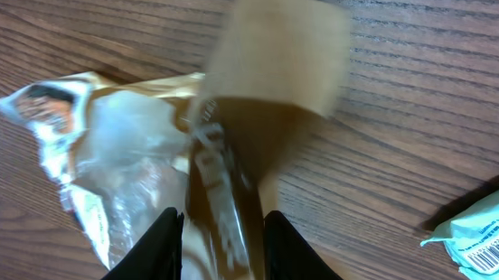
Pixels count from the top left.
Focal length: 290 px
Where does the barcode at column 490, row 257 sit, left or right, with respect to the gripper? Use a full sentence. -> Horizontally, the barcode at column 490, row 257 is offset from the gripper to the right.
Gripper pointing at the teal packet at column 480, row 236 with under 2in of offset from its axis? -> no
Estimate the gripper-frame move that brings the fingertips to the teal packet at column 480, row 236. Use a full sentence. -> Using the gripper's own axes, the move from the fingertips to the teal packet at column 480, row 236 is 5.1in right, 1.9in down and 1.6in forward.
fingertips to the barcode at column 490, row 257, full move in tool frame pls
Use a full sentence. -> The hand-frame displacement from the fingertips to the barcode at column 490, row 257 is 5.3in right, 2.3in down and 1.4in forward.
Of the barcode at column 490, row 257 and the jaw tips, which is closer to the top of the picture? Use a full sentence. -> The jaw tips are closer to the top edge than the barcode at column 490, row 257.
